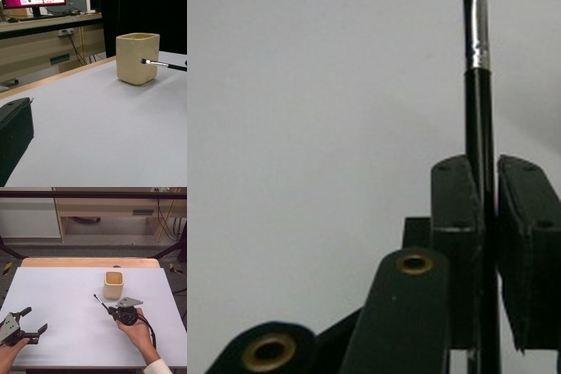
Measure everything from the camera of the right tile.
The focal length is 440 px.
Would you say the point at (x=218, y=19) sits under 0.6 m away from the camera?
Yes.
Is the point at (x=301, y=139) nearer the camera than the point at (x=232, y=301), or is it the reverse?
point at (x=232, y=301)
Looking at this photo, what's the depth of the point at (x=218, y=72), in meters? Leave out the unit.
0.248
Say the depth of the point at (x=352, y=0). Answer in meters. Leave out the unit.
0.275
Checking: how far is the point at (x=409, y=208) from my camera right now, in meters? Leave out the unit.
0.182
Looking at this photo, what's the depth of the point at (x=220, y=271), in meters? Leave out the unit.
0.179
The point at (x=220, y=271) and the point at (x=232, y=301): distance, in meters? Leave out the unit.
0.014
